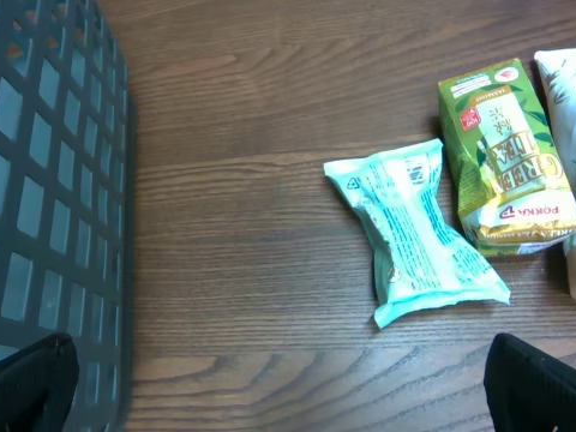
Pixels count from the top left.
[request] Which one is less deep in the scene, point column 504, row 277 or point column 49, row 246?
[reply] point column 49, row 246
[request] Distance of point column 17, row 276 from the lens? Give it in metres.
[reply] 0.153
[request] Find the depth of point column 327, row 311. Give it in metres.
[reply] 0.276
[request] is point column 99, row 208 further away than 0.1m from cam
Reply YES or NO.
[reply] YES
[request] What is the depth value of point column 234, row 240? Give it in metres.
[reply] 0.307
